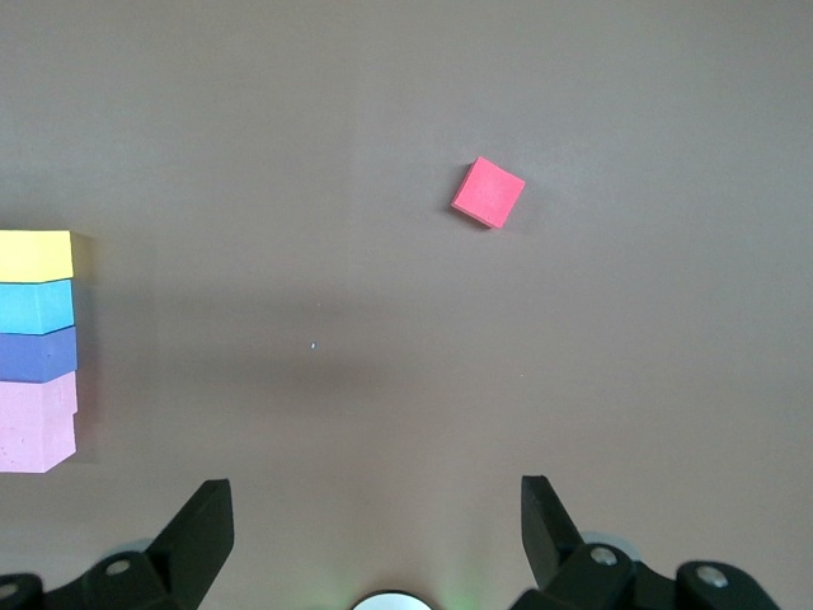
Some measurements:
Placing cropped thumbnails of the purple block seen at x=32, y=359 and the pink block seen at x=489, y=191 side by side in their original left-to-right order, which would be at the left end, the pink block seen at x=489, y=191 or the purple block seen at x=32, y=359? the purple block
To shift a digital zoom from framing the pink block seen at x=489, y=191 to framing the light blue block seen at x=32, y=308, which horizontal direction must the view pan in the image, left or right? left
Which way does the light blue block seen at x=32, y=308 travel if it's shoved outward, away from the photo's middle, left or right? left
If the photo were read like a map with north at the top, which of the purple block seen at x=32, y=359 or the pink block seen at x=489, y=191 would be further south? the purple block
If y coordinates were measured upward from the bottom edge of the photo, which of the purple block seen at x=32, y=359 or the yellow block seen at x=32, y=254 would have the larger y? the yellow block
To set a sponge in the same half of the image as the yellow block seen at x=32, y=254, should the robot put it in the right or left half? left
